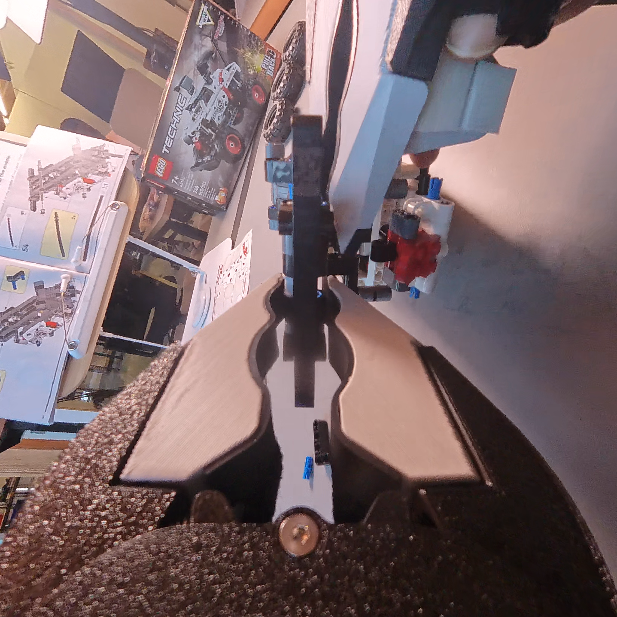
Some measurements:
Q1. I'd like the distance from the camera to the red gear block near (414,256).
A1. 13.8cm.

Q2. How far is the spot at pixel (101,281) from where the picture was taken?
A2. 46.0cm.

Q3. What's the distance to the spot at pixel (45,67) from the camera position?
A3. 349.5cm.

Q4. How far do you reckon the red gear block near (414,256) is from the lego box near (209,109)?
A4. 54.2cm.

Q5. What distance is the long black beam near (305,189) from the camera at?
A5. 10.2cm.

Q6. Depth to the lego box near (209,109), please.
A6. 55.0cm.

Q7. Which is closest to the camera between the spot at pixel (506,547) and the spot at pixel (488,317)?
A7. The spot at pixel (506,547).

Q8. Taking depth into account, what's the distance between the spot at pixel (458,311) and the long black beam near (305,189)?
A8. 12.3cm.

